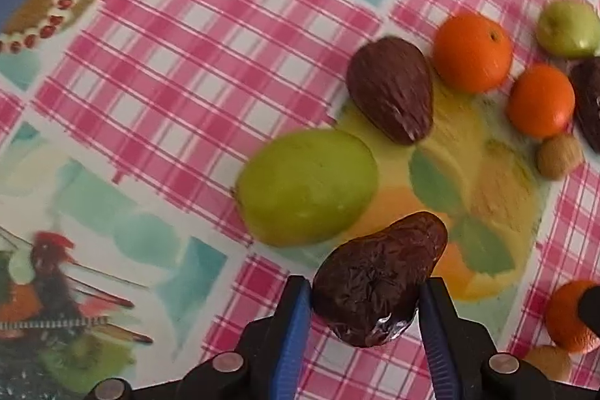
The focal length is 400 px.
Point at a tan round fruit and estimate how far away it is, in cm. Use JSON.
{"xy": [559, 155], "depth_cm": 17.5}
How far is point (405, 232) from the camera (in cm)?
13.1
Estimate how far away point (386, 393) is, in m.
0.147
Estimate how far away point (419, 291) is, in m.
0.118
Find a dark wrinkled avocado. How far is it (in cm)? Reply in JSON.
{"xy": [379, 277], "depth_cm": 11.6}
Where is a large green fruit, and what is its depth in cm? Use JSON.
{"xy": [307, 194], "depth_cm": 12.3}
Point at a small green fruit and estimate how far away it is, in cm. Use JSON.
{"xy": [569, 27], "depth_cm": 18.1}
